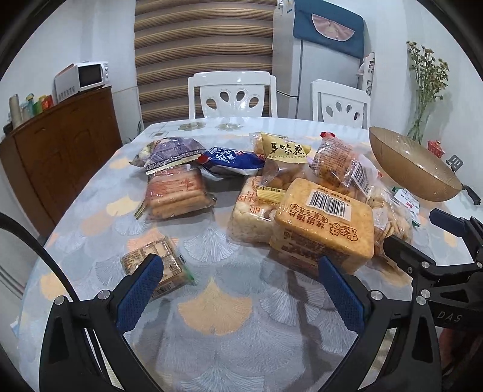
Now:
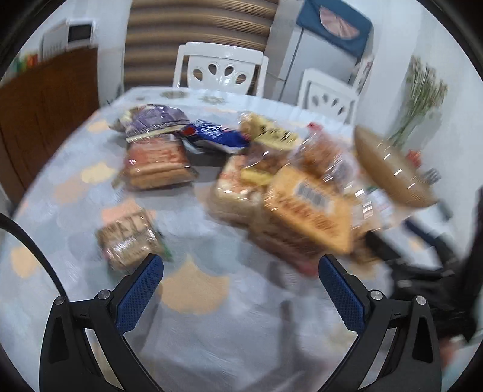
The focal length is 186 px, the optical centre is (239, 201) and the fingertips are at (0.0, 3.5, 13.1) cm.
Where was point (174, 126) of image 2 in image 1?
[191, 156]
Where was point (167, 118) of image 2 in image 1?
[183, 149]
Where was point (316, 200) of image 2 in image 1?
[332, 208]
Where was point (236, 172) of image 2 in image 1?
[254, 193]
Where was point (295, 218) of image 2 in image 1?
[311, 228]
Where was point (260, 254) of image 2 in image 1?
[283, 272]
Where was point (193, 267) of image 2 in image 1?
[216, 289]
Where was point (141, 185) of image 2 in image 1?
[162, 214]
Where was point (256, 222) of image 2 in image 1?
[274, 239]
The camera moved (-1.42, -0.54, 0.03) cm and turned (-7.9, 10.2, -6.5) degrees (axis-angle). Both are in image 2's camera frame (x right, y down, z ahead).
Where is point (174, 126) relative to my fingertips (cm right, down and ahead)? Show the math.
In image 1: (191, 156)
Lens distortion: too large to triangulate
Estimated depth ≈ 22.7 cm
Right of the camera ≈ -8.8 cm
Down from the camera ≈ -10.2 cm
Offset = (right, down, depth) − fingertips = (-8.8, -10.2, 22.7) − (0.0, 3.5, 13.1) = (-8.8, -13.7, 9.6) cm
If I closed now, would that point be between the fingertips? no
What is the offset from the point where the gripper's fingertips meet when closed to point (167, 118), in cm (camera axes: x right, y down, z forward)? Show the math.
In image 1: (183, 149)
Lens distortion: too large to triangulate
Estimated depth ≈ 21.5 cm
Right of the camera ≈ -9.5 cm
Down from the camera ≈ -11.1 cm
Offset = (right, down, depth) − fingertips = (-9.5, -11.1, 21.5) − (0.0, 3.5, 13.1) = (-9.5, -14.6, 8.4) cm
If I closed now, would that point be between the fingertips? no
